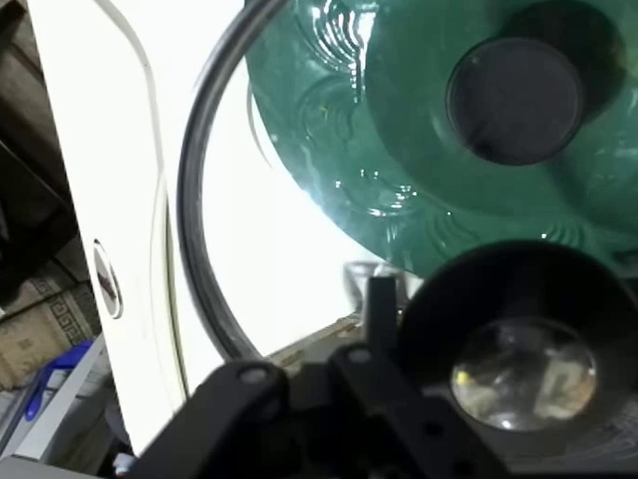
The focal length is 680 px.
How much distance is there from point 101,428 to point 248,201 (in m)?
1.676

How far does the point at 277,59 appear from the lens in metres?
0.300

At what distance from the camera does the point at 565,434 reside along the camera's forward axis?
147 millimetres

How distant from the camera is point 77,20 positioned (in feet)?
1.328

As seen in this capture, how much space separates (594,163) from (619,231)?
3.9cm

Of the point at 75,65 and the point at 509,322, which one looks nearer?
the point at 509,322

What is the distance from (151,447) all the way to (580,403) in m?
0.092

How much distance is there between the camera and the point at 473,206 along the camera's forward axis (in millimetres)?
298

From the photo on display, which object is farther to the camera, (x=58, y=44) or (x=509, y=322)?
(x=58, y=44)

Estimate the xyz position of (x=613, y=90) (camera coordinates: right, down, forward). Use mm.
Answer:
(114, -58, 255)

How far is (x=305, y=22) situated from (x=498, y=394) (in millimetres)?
189

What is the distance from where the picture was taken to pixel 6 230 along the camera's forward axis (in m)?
1.668

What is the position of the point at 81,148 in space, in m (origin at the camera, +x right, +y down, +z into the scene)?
(-0.164, -0.063, 0.493)

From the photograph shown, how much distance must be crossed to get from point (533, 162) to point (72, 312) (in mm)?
1765

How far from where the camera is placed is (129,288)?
559mm

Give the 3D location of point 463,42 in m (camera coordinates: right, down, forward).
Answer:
(0.056, -0.077, 0.261)

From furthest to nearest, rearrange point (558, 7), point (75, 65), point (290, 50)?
point (75, 65) → point (290, 50) → point (558, 7)

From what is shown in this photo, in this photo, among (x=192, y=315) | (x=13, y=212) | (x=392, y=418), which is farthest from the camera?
(x=13, y=212)

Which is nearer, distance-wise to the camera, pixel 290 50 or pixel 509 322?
pixel 509 322

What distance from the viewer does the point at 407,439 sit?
0.301 feet

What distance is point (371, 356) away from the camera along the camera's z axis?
0.122 meters

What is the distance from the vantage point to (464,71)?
0.822 ft

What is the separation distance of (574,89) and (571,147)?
0.036 m
